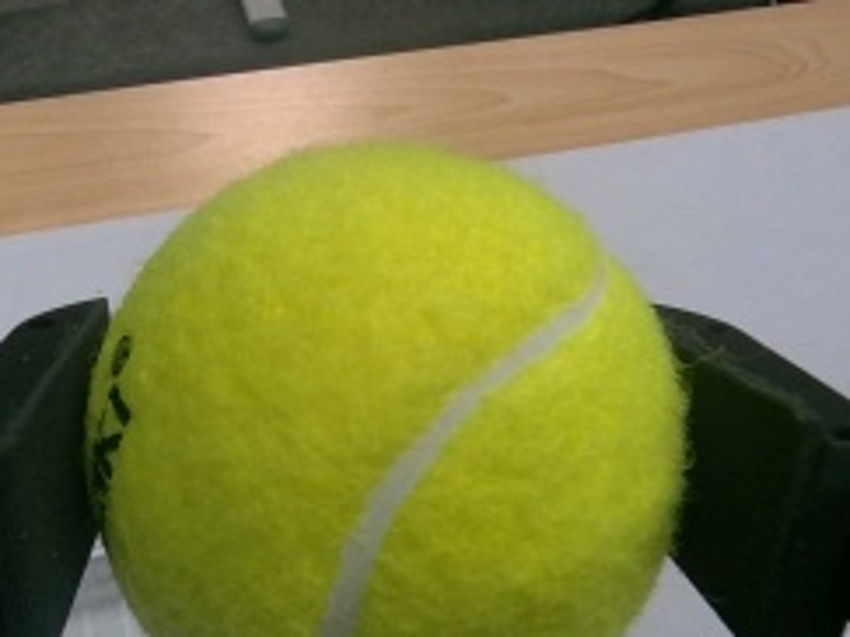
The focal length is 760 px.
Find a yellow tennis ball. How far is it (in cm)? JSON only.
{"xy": [390, 435], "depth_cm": 5.4}
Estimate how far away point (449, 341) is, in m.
0.055
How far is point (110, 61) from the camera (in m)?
1.371
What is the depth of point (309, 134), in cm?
34.5
